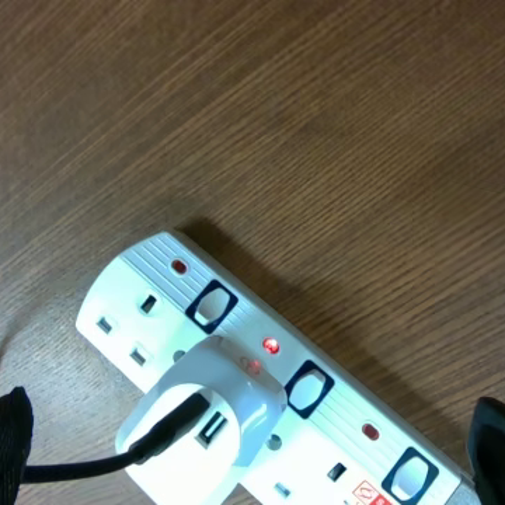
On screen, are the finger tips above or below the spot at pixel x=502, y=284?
below
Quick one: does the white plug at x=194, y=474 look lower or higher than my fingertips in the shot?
lower
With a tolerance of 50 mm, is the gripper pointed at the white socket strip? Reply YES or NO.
NO
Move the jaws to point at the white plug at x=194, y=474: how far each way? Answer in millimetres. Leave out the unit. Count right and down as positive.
(-21, 72)
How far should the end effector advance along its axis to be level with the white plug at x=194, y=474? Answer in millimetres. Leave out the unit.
45
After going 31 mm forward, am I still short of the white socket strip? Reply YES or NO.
YES
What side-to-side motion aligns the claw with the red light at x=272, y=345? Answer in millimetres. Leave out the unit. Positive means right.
9
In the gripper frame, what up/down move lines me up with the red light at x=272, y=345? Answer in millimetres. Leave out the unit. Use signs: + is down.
49
